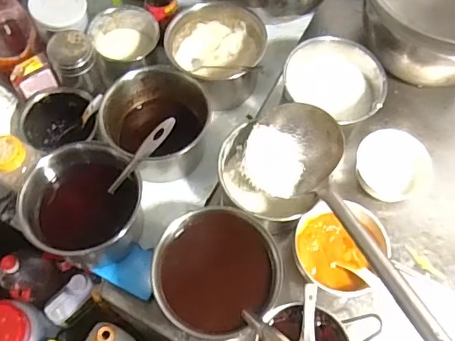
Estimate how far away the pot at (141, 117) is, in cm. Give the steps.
Opposite edges: (155, 65), (155, 182)
Real size: about 17.7 cm
Size in the image = 182 - 65 = 117 px
Focal length: about 490 px
Distance from the camera = focal length * real size / size in the image = 490 * 17.7 / 117 = 74.1 cm
